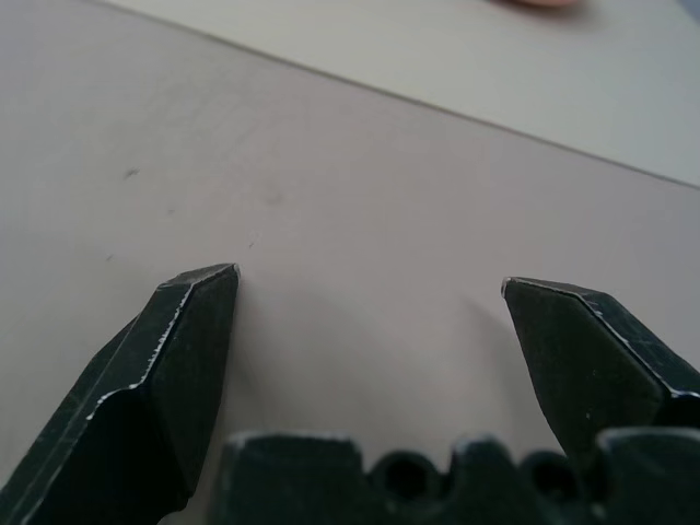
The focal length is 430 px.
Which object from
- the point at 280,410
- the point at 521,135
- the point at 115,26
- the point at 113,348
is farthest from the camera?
the point at 521,135

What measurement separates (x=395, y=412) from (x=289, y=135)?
0.09 meters

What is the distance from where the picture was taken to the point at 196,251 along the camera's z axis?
0.355ft

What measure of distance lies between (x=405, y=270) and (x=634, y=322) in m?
0.06

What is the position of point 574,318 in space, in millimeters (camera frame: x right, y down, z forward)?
(39, 10, 73)

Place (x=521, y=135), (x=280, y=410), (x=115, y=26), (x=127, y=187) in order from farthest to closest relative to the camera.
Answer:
1. (x=521, y=135)
2. (x=115, y=26)
3. (x=127, y=187)
4. (x=280, y=410)

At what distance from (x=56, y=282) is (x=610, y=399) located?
0.11 metres

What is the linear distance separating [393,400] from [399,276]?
37mm

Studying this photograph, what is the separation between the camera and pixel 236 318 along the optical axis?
0.10 m

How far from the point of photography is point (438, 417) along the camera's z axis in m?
0.10

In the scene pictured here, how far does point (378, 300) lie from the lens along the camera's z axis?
0.12m

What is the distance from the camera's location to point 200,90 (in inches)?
5.66

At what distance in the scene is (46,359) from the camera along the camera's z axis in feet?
0.27

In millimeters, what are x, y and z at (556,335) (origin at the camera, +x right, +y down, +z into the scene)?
(39, 14, 80)

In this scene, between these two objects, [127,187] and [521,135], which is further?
[521,135]

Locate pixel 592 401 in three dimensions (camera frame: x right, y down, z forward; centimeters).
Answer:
(4.0, 2.3, 7.0)

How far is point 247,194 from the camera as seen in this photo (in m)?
0.12

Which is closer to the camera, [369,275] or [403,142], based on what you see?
[369,275]

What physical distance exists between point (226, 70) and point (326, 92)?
3.7 cm

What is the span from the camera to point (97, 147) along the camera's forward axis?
119 millimetres

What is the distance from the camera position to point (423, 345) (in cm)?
11.0

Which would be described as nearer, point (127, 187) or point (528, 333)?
point (528, 333)

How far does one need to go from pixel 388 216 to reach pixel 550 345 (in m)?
0.07
